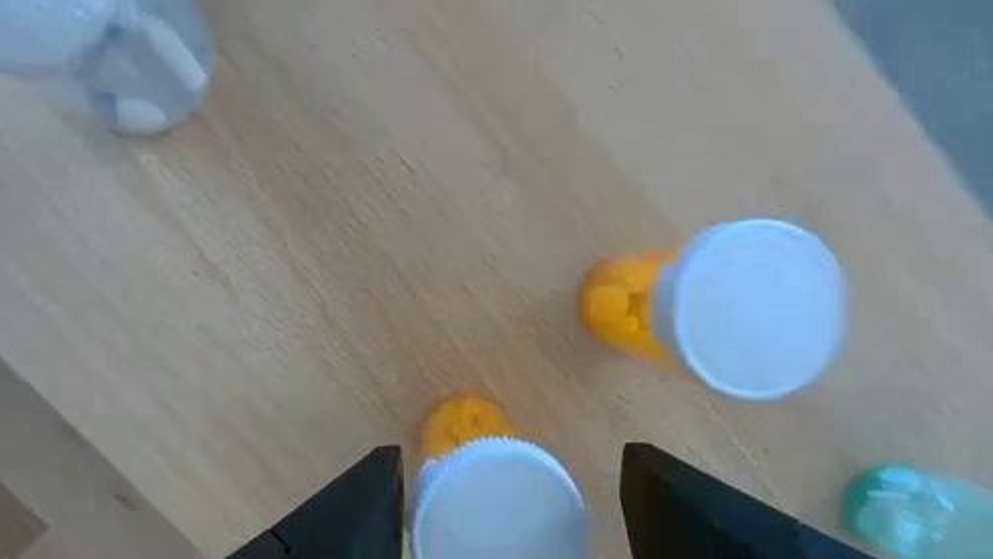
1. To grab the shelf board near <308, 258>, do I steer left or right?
left
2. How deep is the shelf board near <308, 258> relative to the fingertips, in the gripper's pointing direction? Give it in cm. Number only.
4.9
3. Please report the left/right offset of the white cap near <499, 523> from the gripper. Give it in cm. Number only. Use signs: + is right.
-0.5
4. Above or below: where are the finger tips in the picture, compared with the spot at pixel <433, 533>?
above
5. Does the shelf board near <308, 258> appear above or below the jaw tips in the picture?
above
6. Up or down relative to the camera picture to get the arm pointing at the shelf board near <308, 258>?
up
